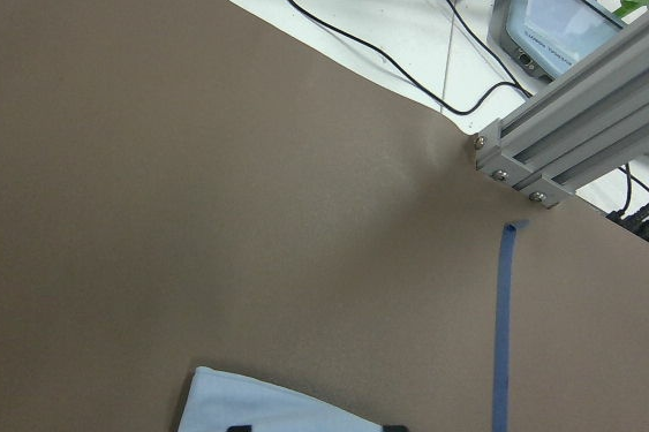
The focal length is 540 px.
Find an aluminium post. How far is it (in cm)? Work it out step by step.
Pixel: (558, 149)
Opposite edges: (556, 82), (617, 167)
Size in pixels = √((617 - 556)² + (167 - 82)²) = 105 px
Real size ≈ 6.6 cm
Depth = focal length × real size / size in pixels = 540 × 6.6 / 105 = 33.9 cm
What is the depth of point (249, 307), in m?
0.250
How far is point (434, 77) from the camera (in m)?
0.582
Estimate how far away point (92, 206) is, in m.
0.242
